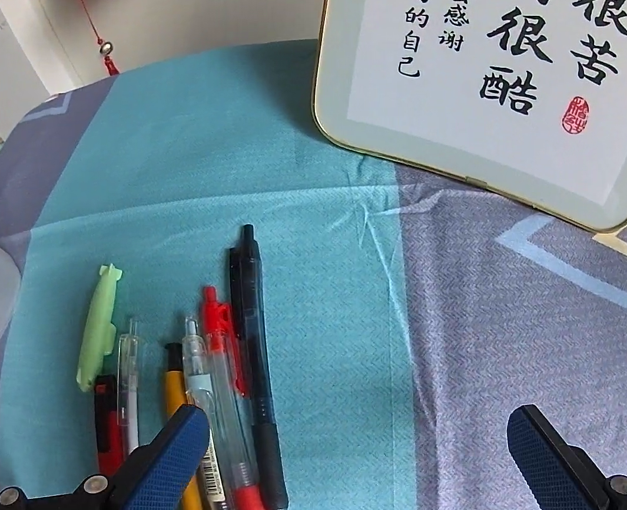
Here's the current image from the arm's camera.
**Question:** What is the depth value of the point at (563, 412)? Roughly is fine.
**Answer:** 12 centimeters.

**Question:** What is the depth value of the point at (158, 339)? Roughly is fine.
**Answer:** 16 centimeters.

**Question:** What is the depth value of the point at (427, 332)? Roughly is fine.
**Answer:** 15 centimeters.

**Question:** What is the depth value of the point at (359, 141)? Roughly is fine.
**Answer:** 20 centimeters.

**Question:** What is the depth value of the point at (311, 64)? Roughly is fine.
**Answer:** 26 centimeters.

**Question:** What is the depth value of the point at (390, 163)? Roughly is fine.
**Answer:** 20 centimeters.

